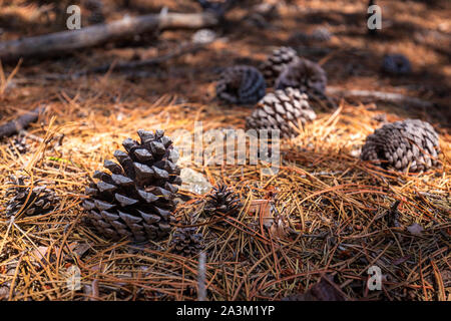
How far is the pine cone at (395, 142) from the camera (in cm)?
131.8
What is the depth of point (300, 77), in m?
1.460
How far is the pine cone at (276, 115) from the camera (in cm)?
137.7
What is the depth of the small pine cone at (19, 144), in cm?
132.3
